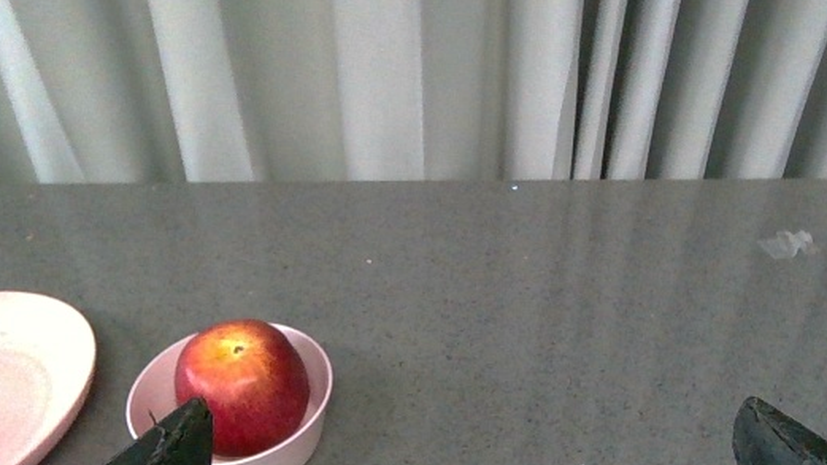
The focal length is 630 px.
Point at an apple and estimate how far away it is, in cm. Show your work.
Position in the image: (238, 365)
Opposite edges: (203, 331), (282, 440)
Size in pixels = sqrt((282 - 203)^2 + (440 - 331)^2) = 135 px
Physical size: about 7.9 cm
Depth = focal length * physical size / size in pixels = 630 * 7.9 / 135 = 36.9 cm
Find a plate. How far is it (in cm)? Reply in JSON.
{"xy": [5, 357], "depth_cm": 45.9}
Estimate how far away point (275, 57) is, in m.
0.67
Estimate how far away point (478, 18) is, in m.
0.63
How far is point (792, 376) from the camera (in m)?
0.45
